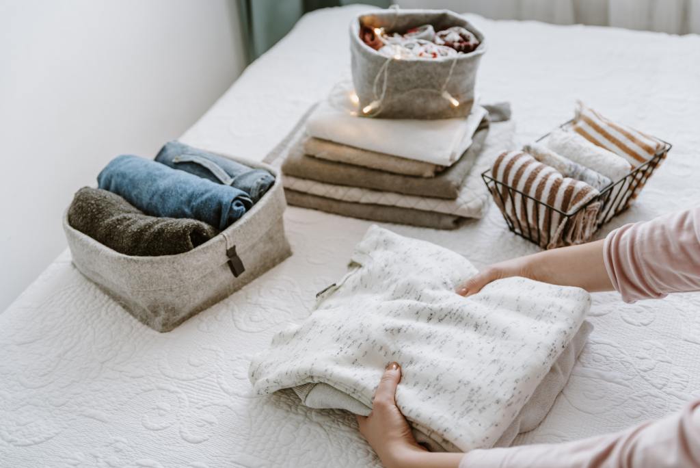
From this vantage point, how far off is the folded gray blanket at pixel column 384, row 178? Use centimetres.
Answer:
140.3 centimetres
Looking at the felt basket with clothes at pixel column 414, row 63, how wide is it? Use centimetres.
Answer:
18.2 centimetres
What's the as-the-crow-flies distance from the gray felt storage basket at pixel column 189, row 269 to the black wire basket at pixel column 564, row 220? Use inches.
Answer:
19.0 inches
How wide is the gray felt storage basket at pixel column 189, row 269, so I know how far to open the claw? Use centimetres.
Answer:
24.6 centimetres
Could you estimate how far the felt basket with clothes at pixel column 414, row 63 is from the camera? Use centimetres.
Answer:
135.8 centimetres
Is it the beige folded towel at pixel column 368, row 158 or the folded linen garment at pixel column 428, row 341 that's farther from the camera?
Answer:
The beige folded towel
